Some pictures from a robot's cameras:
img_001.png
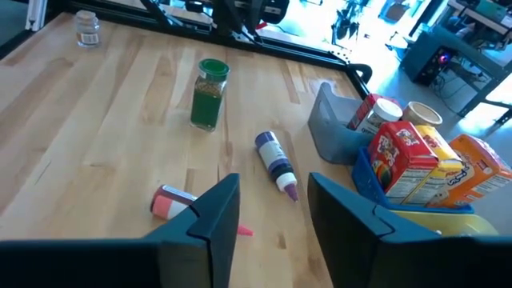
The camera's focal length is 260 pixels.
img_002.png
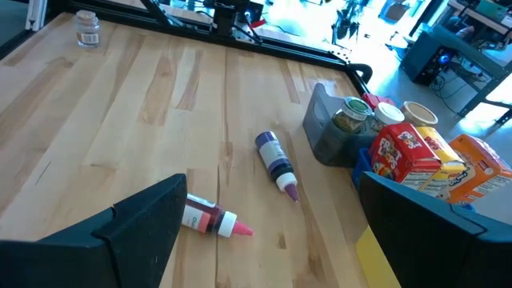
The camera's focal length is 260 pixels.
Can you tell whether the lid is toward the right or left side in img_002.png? Right.
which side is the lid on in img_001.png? Right.
